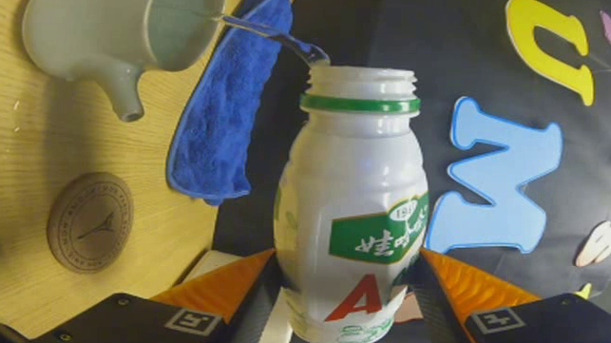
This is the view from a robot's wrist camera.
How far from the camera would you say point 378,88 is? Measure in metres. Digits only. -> 0.094
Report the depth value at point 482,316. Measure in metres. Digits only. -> 0.073
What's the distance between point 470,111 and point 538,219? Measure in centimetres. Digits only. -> 30.2
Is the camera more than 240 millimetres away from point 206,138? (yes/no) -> Yes.
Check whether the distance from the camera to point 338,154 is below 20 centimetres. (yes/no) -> Yes.
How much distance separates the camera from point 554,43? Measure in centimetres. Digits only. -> 52.4
